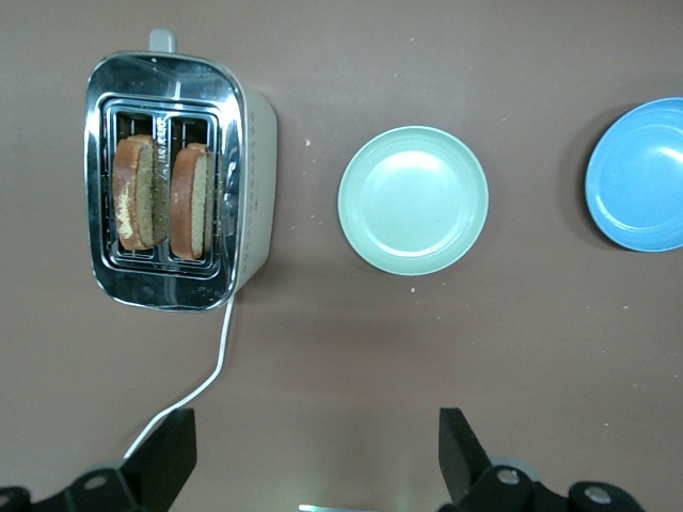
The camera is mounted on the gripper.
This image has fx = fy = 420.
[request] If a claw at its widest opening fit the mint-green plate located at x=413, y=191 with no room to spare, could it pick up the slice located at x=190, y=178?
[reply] yes
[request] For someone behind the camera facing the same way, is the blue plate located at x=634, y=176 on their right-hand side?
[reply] yes
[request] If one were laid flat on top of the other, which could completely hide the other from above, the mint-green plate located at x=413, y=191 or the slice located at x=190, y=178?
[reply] the mint-green plate
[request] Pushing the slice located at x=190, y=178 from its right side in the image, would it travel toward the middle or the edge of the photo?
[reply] the edge
